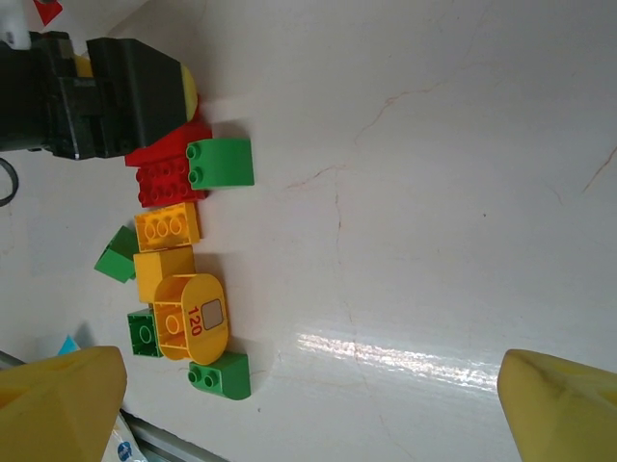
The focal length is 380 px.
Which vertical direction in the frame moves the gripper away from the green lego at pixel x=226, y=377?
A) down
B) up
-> B
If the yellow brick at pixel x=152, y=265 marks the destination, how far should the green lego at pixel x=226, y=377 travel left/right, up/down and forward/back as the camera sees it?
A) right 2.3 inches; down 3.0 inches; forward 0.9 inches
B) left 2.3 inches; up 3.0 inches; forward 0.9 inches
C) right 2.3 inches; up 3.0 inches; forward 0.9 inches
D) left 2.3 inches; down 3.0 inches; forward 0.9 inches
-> B
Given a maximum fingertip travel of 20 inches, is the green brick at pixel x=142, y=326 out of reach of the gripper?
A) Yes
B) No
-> B
